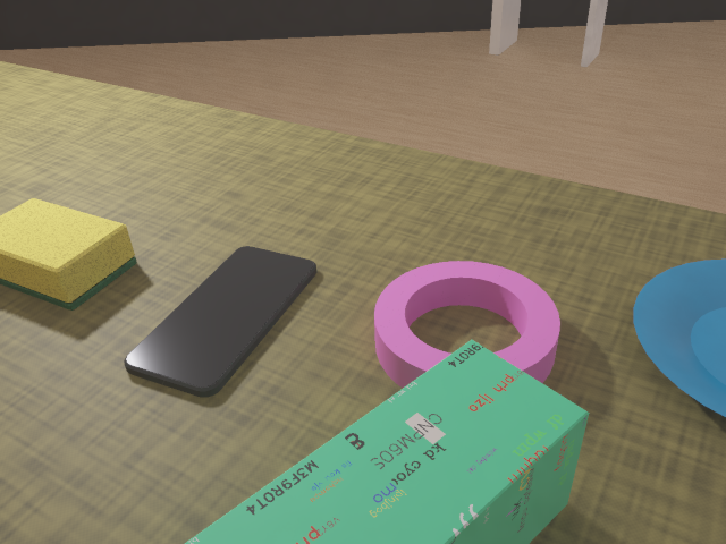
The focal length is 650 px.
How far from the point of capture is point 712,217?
1.744ft

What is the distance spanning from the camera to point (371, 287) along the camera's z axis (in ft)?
1.56

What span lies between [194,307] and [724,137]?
260.0 centimetres

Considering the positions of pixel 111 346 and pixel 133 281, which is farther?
pixel 133 281

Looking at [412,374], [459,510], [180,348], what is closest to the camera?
[459,510]

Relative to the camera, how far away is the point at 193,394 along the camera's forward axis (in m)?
0.39

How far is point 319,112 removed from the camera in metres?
2.87

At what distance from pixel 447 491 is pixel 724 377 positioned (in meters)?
0.22

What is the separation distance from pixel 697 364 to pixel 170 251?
1.260ft

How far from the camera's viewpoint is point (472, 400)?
292 mm

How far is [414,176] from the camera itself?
0.61 meters

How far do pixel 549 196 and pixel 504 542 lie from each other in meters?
0.35

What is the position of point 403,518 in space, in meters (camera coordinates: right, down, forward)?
(0.015, 0.093, 0.246)

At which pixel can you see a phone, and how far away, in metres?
[221, 322], 0.436 metres

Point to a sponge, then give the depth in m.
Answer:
[61, 253], 0.461 m

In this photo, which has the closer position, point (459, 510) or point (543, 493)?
point (459, 510)

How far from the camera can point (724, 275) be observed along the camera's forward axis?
17.60 inches

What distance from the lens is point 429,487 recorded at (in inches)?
10.09

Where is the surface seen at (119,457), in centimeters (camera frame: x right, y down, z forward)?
(-13.3, 10.2, 35.9)
